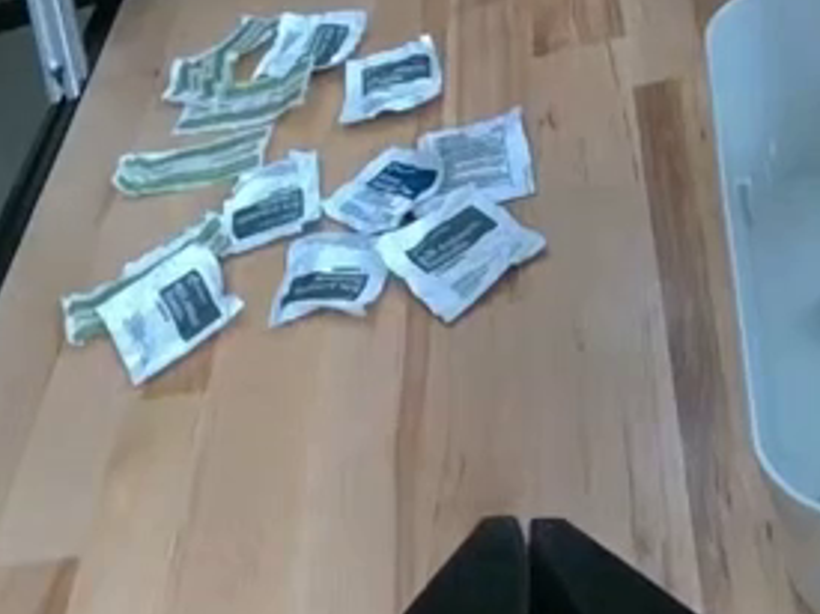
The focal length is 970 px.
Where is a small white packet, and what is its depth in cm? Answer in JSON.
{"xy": [481, 150], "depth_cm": 42.4}
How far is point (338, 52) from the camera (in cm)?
50.4
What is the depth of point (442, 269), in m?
0.385
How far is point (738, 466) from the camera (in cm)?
29.9
